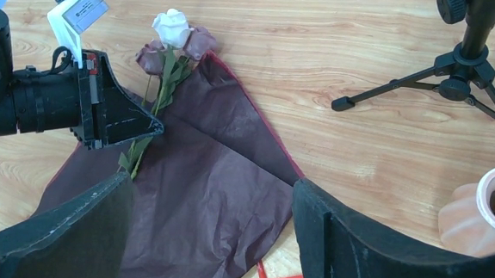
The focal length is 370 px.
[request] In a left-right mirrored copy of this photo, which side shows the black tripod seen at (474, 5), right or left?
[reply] Left
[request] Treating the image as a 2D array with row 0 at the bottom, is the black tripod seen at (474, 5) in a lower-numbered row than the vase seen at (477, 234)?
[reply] No
